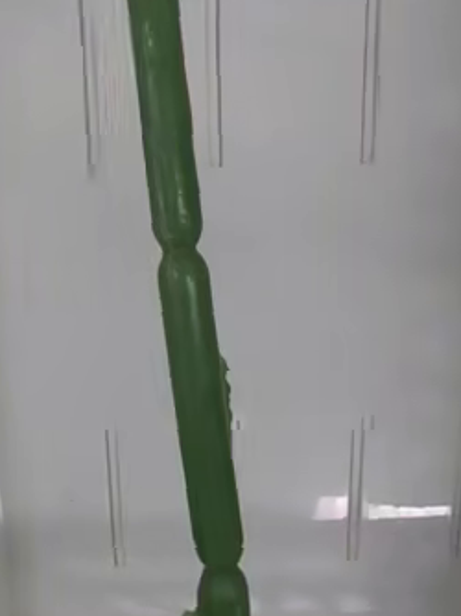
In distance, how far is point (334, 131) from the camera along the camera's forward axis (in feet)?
0.96

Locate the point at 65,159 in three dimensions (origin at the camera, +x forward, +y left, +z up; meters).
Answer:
(0.285, 0.065, 0.059)

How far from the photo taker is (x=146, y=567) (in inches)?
13.13

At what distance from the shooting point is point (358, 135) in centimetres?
29.4

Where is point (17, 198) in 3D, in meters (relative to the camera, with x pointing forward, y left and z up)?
(0.288, 0.085, 0.044)

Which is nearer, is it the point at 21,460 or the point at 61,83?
the point at 61,83

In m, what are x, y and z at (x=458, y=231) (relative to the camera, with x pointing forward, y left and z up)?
(0.304, -0.095, 0.032)

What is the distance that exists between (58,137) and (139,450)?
0.14 meters

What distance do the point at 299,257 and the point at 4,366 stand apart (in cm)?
13.2

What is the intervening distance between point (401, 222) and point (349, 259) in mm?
26

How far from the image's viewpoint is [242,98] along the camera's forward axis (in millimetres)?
289

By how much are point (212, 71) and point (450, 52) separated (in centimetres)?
9.4

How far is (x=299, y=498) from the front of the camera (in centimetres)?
32.8

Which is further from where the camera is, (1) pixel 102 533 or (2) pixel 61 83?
(1) pixel 102 533

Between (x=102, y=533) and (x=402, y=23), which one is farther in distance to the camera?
(x=102, y=533)

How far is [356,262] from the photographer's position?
1.000 feet

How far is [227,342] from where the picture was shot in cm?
31.0

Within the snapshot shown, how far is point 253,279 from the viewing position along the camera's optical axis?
303mm

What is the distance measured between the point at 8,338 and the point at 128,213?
7.3 centimetres

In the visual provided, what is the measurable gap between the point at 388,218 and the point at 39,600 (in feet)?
0.77

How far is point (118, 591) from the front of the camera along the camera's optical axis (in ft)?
1.10
